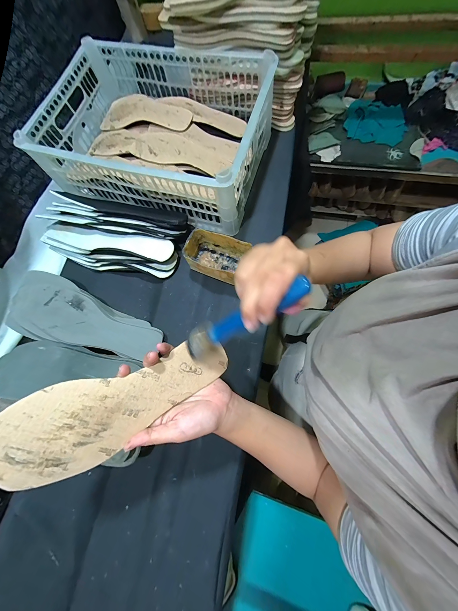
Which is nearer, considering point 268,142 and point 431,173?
point 268,142

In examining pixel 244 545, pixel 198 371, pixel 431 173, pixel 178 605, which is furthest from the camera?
pixel 431 173

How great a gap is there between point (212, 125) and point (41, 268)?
23.12 inches

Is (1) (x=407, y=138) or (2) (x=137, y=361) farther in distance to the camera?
(1) (x=407, y=138)

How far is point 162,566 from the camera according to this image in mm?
339

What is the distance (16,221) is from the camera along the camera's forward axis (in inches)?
22.60

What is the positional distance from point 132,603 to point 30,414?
365mm

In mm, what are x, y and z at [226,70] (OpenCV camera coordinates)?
(-6, -490, 465)

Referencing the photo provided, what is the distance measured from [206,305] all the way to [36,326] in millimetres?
304

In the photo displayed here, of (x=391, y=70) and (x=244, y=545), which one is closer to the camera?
(x=244, y=545)

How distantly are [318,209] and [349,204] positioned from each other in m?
0.161

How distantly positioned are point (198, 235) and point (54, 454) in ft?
1.236

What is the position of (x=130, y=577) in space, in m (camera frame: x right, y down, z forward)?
(-0.150, 0.414, 0.339)

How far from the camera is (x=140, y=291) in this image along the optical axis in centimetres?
49.6

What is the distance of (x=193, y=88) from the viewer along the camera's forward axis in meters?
0.507

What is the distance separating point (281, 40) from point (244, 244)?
38.7cm

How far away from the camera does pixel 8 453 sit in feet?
0.639

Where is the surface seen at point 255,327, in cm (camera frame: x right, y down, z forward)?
(2.3, 1.9, 19.1)

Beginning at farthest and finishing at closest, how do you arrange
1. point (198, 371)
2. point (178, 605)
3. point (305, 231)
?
point (305, 231), point (178, 605), point (198, 371)

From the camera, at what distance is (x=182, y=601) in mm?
325

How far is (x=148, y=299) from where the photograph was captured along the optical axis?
1.599 ft

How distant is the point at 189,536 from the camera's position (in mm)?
343

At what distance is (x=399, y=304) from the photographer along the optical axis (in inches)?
8.44
